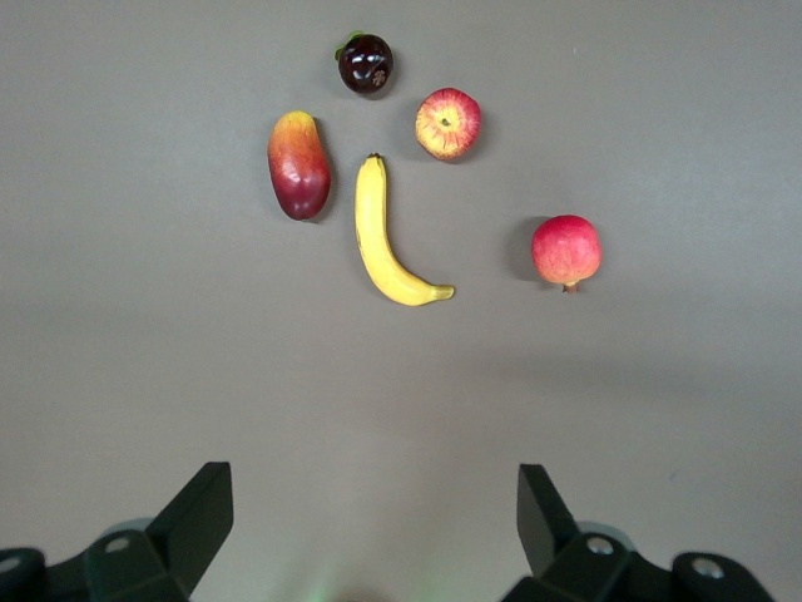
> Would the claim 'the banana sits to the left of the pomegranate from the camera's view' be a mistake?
No
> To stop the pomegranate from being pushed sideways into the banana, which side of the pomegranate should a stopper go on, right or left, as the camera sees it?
Left
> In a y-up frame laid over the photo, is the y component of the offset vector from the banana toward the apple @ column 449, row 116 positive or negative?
Positive
